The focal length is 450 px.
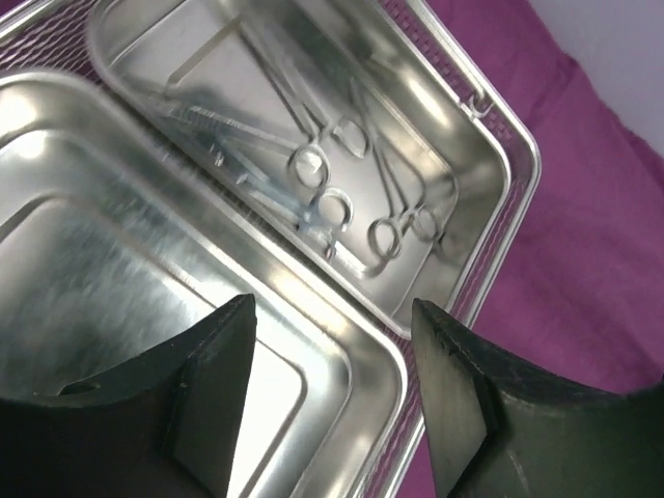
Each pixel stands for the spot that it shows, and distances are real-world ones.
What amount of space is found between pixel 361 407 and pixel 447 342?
0.590 feet

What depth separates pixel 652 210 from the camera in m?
0.508

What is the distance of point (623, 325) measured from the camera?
1.454ft

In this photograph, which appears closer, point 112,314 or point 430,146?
point 112,314

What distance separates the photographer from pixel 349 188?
0.301 m

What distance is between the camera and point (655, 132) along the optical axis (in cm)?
53.1

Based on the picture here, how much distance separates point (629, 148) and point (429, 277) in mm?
360

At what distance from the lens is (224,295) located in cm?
24.7

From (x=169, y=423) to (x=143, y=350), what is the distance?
16.6cm

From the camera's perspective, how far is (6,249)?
0.202 metres

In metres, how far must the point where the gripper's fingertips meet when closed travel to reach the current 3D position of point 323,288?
0.082

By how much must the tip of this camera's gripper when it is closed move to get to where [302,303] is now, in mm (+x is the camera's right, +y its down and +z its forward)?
(-17, 12, 109)

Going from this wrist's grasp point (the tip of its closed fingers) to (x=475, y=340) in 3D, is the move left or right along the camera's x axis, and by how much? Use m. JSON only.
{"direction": "right", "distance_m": 0.033}

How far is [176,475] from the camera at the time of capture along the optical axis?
0.250 feet

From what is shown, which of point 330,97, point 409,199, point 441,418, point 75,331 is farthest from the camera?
point 409,199

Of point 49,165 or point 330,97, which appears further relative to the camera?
point 330,97

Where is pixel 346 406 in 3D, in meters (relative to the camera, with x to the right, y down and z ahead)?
(0.009, 0.096, 0.273)

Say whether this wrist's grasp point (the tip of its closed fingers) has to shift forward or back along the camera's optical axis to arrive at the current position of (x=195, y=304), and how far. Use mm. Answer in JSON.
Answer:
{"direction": "forward", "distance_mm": 90}

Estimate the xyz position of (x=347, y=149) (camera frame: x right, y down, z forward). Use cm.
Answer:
(1.0, -6.7, 30.5)

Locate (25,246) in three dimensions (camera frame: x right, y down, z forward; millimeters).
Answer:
(-140, -1, 206)

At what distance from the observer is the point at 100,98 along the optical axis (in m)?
0.188

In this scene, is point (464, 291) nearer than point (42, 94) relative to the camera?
No

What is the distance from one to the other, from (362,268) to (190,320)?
11.5cm

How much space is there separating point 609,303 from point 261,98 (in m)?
0.385

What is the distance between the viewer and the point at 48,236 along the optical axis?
0.211 metres

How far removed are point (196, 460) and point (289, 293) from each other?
169mm

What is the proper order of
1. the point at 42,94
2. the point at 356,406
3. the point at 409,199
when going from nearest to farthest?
the point at 42,94, the point at 356,406, the point at 409,199
